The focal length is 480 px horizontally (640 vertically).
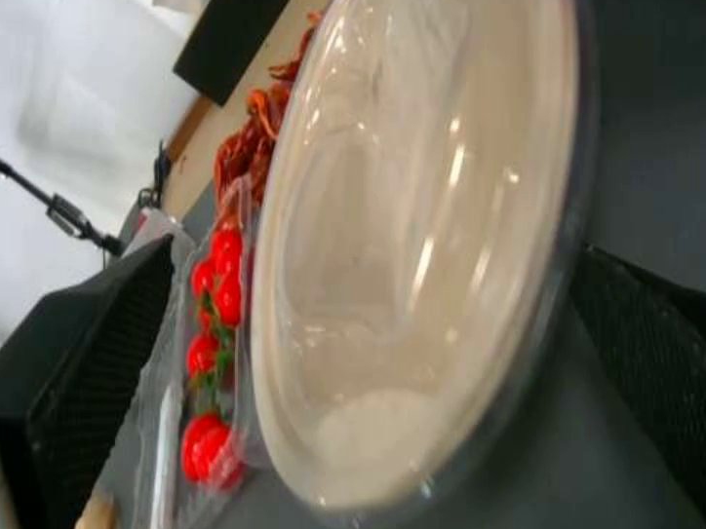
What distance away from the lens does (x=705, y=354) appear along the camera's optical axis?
0.270ft

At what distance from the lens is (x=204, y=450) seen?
0.930ft

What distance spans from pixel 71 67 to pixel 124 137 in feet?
0.42

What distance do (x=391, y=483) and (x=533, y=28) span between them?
0.12m

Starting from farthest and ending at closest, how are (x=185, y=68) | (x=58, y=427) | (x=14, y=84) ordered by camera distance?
(x=14, y=84), (x=185, y=68), (x=58, y=427)

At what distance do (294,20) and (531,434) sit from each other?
0.48 meters

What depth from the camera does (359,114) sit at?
22.2 cm

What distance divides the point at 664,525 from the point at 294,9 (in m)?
0.54

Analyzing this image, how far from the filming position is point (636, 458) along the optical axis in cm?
14.6

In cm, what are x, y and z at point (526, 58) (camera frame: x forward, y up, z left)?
(15.5, 5.1, -5.6)

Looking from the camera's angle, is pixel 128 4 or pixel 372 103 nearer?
pixel 372 103

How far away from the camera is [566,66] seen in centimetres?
14.1

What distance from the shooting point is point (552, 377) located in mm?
173

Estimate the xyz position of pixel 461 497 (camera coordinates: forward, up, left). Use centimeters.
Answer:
(18.5, -6.6, -4.1)

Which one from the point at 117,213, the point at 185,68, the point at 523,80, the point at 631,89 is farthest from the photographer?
the point at 117,213

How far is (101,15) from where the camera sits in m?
0.66

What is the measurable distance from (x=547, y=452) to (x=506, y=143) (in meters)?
0.08

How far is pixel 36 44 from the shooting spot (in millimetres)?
736

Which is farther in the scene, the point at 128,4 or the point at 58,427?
the point at 128,4

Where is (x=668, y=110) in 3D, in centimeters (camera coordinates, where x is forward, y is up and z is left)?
(17.2, 4.1, -11.2)

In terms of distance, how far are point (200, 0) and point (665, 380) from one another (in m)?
0.66

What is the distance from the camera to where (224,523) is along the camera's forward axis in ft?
0.97

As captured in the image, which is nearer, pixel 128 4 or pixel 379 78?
pixel 379 78
